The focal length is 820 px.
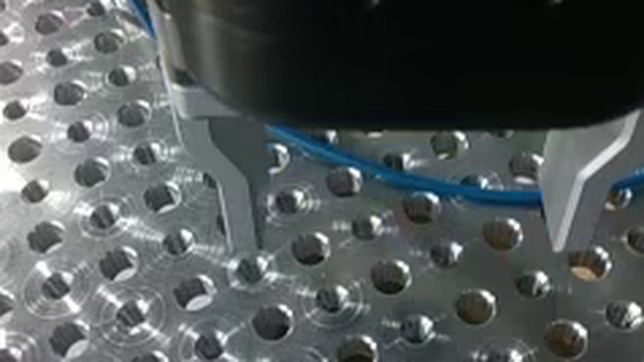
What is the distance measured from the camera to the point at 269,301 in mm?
185

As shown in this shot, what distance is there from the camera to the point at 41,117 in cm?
22.1

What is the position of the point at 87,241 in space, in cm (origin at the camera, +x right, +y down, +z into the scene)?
(-5.6, 1.5, 19.8)

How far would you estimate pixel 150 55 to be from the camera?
0.754ft

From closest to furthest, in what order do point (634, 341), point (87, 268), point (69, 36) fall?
point (634, 341) → point (87, 268) → point (69, 36)

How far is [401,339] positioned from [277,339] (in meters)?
0.03

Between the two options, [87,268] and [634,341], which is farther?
[87,268]

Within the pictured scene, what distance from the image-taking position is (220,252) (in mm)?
193

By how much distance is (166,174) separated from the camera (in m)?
0.21

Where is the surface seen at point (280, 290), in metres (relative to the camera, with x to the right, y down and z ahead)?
(-0.010, 0.025, 0.186)

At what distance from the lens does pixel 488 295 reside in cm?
18.1

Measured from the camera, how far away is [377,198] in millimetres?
197

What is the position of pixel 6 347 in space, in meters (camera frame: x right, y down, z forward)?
(-0.070, 0.037, 0.184)

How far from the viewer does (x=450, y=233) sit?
190mm

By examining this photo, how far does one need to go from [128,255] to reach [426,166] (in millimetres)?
75

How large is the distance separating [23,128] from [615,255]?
0.15m

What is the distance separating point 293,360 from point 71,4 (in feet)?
0.43

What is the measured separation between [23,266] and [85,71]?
60mm

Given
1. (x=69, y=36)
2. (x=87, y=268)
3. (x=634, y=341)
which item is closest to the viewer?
(x=634, y=341)

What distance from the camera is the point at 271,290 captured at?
18.6cm

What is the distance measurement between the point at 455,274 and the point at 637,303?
1.55 inches

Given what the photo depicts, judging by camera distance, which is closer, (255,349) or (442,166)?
(255,349)

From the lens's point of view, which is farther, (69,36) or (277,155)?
(69,36)
